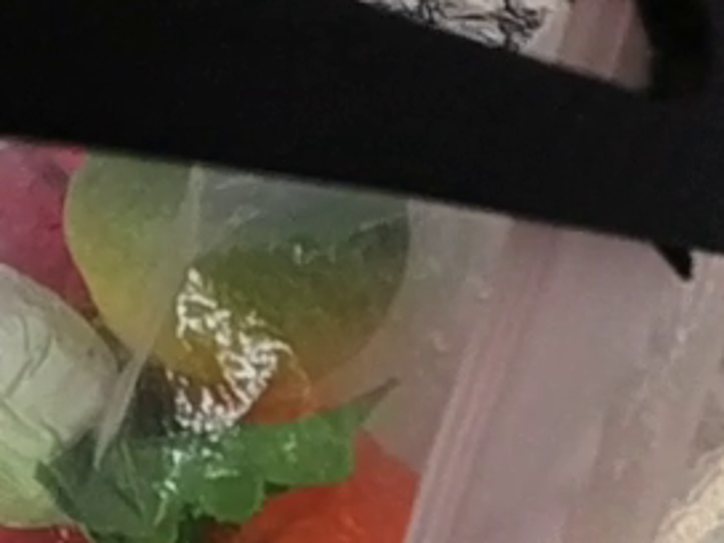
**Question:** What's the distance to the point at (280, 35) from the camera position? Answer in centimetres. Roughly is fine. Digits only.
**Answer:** 4

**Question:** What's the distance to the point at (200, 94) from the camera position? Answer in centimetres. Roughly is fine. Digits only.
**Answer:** 4

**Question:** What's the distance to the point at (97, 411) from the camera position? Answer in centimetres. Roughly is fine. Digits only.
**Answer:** 17

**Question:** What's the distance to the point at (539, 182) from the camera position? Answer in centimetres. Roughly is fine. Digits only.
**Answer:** 5

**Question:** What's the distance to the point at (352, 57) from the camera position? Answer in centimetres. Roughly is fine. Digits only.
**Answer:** 5

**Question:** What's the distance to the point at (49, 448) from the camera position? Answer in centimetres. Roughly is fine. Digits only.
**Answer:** 17

